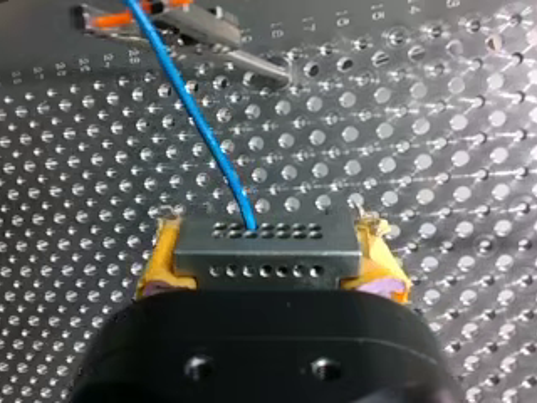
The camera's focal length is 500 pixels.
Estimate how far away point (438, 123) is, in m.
0.285
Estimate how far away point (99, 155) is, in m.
0.361
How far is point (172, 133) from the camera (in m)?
0.340
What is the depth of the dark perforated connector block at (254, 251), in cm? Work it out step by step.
True size ≈ 4.1 cm
Endpoints: (175, 254), (358, 249)
Size in pixels = √((358 - 175)² + (254 - 249)²) = 183 px
Distance from the camera = focal length · true size / size in pixels = 500 · 4.1 / 183 = 11.2 cm
